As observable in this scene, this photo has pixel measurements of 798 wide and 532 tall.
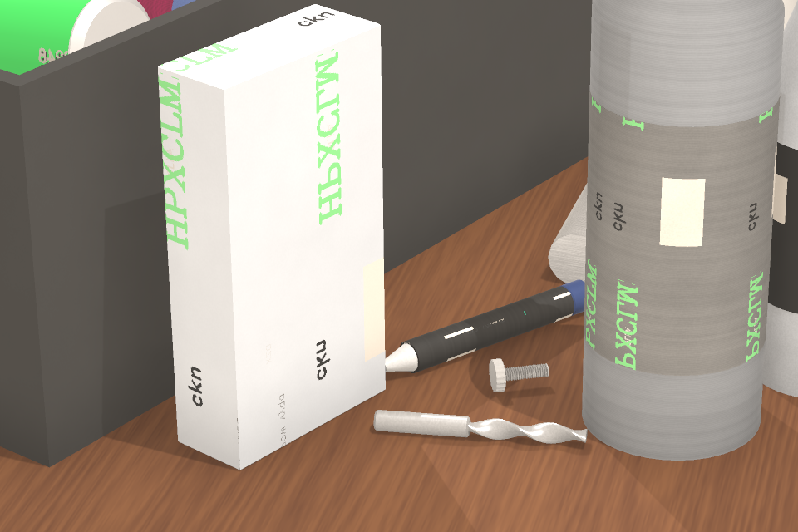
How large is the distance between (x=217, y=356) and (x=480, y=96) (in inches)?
10.32

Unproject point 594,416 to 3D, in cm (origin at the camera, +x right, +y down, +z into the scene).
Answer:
(8.2, 6.3, 109.6)

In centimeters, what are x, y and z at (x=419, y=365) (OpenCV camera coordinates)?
(0.9, 4.4, 114.4)

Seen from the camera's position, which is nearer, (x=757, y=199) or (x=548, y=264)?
(x=757, y=199)

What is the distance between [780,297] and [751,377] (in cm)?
4.9

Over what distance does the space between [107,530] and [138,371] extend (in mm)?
96

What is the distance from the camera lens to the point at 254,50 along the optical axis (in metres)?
1.036

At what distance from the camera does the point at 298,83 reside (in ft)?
3.390

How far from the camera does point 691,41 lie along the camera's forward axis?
3.278 ft

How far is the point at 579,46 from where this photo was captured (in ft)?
4.350

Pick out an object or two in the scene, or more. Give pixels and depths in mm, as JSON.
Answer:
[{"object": "bolt", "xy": [513, 373], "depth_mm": 1133}]

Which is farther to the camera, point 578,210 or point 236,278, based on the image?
point 578,210

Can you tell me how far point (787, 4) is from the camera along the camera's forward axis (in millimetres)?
1330

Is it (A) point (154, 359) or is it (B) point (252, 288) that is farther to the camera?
(A) point (154, 359)

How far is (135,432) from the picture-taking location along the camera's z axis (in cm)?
110.6

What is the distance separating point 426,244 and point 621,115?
252mm

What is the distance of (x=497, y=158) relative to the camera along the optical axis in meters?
1.292

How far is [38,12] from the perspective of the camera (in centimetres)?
114.2
